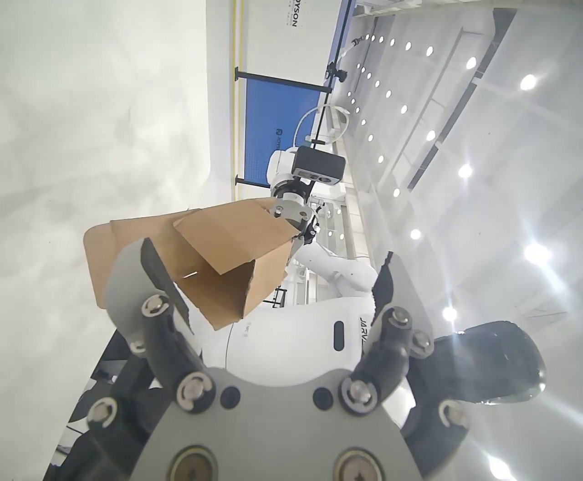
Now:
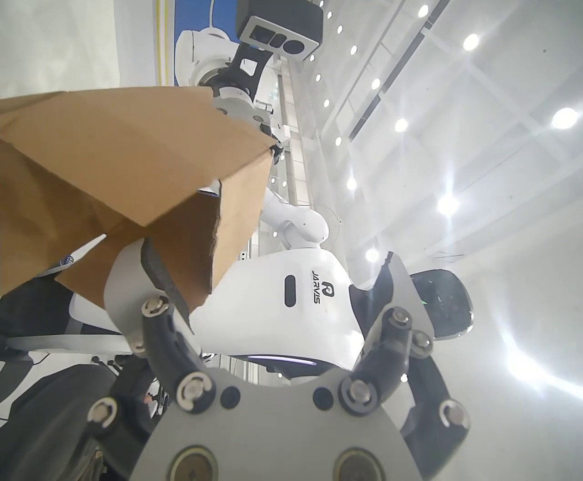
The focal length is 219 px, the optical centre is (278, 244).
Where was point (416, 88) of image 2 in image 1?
[476, 134]
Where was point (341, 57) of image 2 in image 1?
[392, 117]
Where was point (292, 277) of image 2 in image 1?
[341, 323]
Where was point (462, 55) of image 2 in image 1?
[521, 97]
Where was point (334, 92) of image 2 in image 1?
[387, 148]
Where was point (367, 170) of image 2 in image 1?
[432, 219]
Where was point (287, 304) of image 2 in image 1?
[336, 348]
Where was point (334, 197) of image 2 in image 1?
[396, 248]
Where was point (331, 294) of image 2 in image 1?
hidden
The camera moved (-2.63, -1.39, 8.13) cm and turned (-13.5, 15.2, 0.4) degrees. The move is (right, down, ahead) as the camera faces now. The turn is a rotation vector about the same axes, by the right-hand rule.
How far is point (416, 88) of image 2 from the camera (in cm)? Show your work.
Match in image 1: (476, 134)
Lens distortion: too large to triangulate
Depth by eye ≈ 405.0 cm
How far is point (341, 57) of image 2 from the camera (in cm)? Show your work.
Match in image 1: (392, 117)
Lens distortion: too large to triangulate
Depth by eye ≈ 549.3 cm
